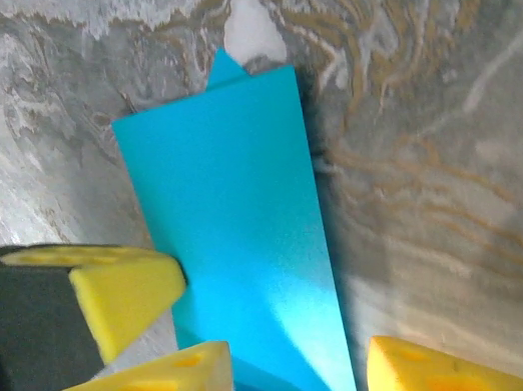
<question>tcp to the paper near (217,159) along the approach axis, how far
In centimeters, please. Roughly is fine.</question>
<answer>4 cm</answer>
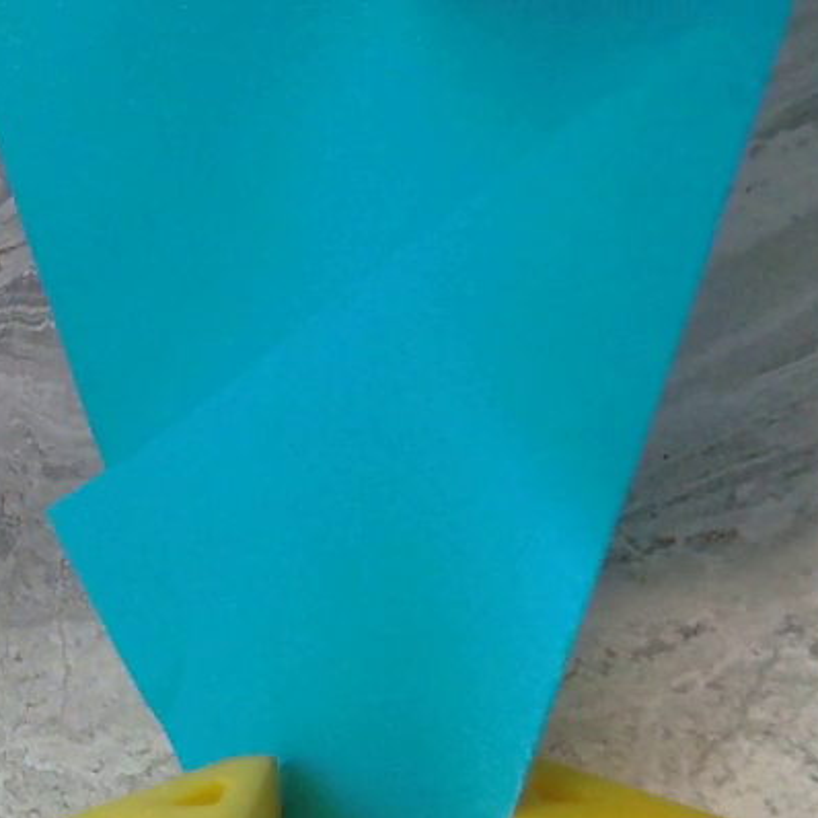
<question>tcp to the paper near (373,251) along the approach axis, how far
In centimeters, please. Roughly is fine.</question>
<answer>3 cm</answer>
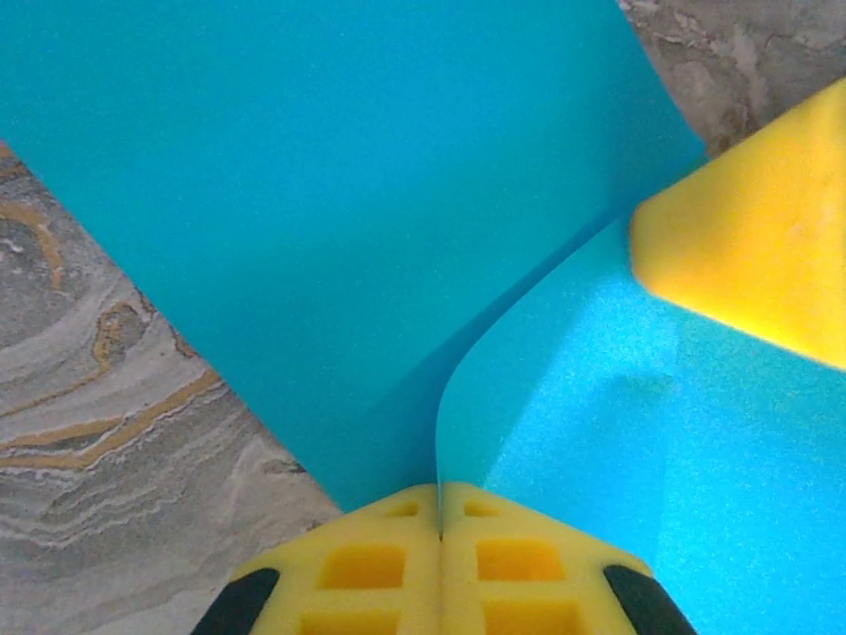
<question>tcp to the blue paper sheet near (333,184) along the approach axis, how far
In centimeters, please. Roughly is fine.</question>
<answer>2 cm</answer>
